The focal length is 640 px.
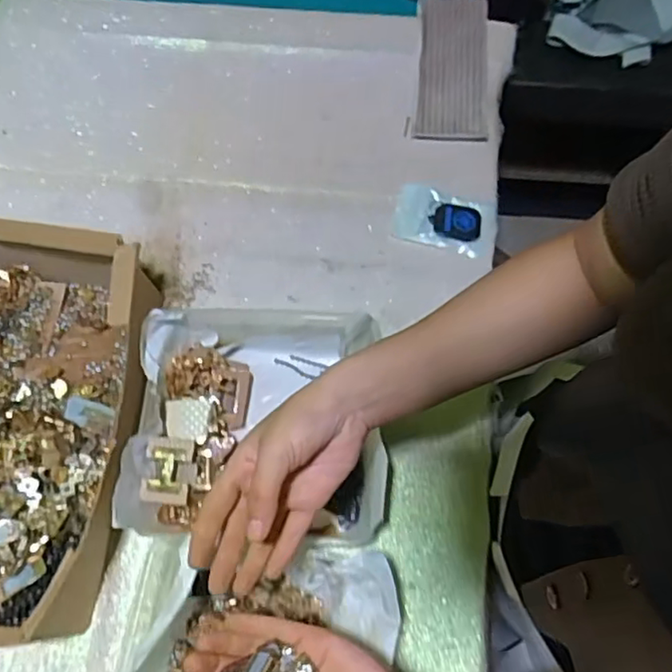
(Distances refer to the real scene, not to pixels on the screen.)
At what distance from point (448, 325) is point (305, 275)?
25.0 centimetres

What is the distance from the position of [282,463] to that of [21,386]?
329 mm

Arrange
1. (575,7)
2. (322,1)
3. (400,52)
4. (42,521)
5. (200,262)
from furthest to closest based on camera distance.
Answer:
(322,1), (575,7), (400,52), (200,262), (42,521)

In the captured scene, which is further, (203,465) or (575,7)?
(575,7)

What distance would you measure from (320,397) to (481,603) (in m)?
0.267

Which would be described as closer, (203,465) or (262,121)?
(203,465)

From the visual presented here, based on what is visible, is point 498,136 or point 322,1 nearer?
point 498,136

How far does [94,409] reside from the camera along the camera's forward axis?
0.554 m

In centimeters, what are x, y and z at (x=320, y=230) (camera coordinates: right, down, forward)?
(-1.6, -11.0, 66.4)

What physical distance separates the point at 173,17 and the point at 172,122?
0.443 ft

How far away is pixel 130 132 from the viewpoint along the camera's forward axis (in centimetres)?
70.7

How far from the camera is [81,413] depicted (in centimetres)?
55.2

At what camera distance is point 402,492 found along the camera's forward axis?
573 mm

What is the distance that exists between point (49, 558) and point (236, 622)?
19.2 cm

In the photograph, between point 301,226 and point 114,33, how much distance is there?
330 mm

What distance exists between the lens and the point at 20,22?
732 mm

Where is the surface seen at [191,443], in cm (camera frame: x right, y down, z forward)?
(-11.9, 8.9, 52.5)

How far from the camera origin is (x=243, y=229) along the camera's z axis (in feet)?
2.164

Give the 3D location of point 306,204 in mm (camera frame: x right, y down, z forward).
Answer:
(-31, -139, 675)

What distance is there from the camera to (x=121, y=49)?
73.2cm

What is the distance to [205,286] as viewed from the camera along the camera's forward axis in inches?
25.20

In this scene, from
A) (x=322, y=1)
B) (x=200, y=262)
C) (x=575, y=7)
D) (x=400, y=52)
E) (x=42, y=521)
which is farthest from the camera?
(x=322, y=1)

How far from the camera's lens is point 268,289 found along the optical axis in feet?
2.098
